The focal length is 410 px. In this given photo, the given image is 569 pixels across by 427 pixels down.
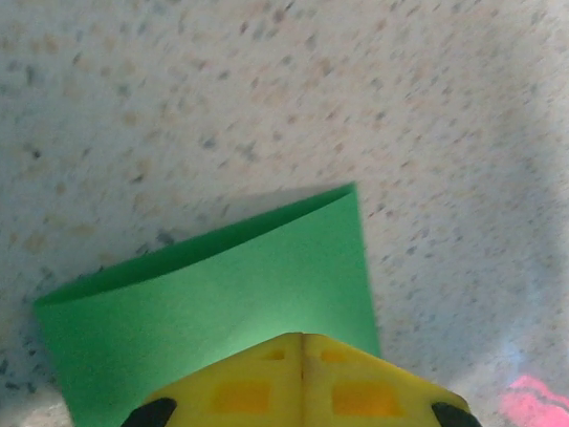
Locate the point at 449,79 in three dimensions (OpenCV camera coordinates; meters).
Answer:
(0.064, -0.053, 0.156)

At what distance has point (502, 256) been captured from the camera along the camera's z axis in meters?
0.20

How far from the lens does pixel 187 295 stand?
0.11 meters

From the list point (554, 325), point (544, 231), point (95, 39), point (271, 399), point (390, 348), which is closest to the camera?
point (271, 399)

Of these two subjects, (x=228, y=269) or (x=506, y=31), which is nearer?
(x=228, y=269)

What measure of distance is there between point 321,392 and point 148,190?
61 mm

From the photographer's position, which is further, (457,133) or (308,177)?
(457,133)

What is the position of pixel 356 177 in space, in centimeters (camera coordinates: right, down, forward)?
(2.4, -1.2, 13.7)

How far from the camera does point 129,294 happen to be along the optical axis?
9.9cm

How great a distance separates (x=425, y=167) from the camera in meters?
0.16

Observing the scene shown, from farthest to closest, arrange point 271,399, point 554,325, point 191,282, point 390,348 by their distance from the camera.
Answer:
point 554,325 > point 390,348 > point 191,282 > point 271,399

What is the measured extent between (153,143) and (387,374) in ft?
0.24

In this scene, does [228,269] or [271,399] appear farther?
[228,269]

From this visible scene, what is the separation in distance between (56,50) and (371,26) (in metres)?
0.09

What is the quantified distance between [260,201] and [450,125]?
0.09m

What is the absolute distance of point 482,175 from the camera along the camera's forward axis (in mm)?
180

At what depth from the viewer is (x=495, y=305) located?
20.4cm

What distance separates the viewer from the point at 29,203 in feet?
0.28

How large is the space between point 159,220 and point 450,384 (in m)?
0.16

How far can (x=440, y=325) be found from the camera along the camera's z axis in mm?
178

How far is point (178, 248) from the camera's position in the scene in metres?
0.11

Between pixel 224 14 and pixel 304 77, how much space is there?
2.9 cm

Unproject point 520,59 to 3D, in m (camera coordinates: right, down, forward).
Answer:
(0.110, -0.072, 0.183)
